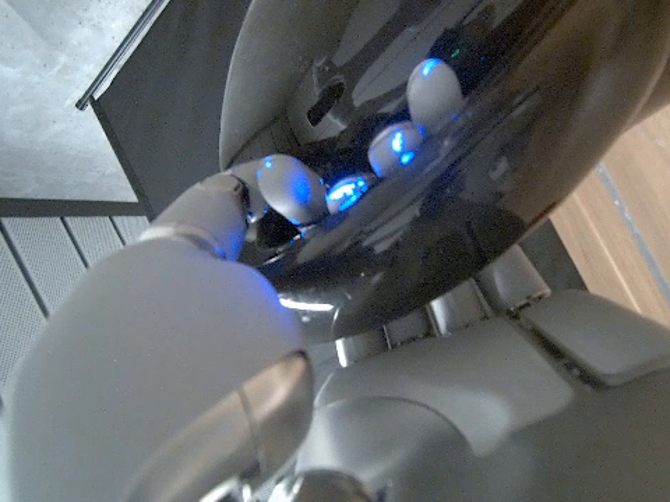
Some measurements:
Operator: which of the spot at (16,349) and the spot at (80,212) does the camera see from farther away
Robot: The spot at (80,212)
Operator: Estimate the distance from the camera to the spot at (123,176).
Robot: 1560 millimeters
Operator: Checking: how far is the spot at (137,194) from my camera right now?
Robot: 956 millimeters
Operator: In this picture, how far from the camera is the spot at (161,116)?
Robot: 898 millimeters
